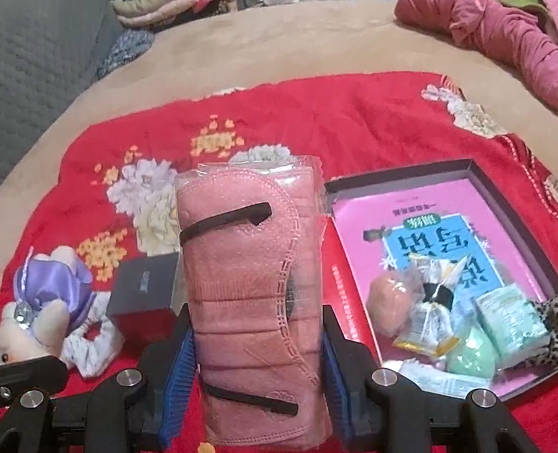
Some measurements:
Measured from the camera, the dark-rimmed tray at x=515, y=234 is 34 cm away.
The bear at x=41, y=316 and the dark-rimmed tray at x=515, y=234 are 46 cm apart.
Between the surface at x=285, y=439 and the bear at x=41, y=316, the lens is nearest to the surface at x=285, y=439.
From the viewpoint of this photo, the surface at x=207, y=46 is 111 cm away.
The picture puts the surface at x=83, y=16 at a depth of 113 cm.
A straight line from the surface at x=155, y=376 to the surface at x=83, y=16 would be 168 cm long.
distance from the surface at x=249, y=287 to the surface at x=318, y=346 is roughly 3 cm
